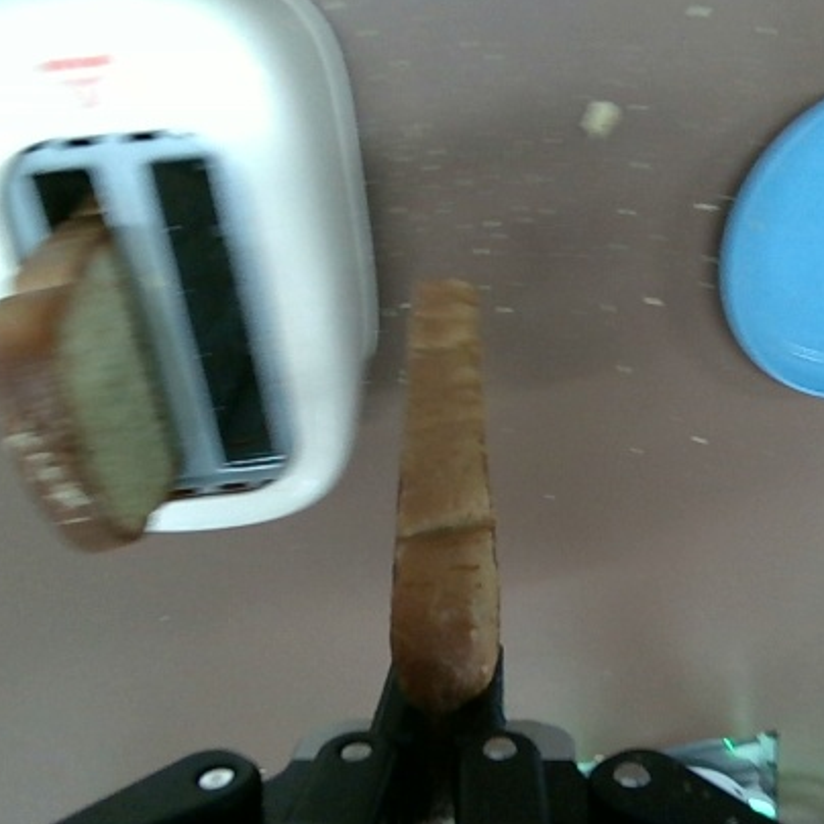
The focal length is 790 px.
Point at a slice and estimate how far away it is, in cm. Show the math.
Pixel: (78, 398)
Opposite edges: (37, 249), (118, 542)
Apparent size = sqrt((118 - 37)^2 + (542 - 249)^2) = 304 px
True size: about 10.3 cm
Depth = focal length * true size / apparent size = 790 * 10.3 / 304 = 26.8 cm
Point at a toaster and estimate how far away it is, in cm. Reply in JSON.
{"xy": [178, 98], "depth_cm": 26.9}
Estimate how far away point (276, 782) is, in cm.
11.8
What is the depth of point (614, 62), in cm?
43.0
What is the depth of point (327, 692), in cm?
61.2
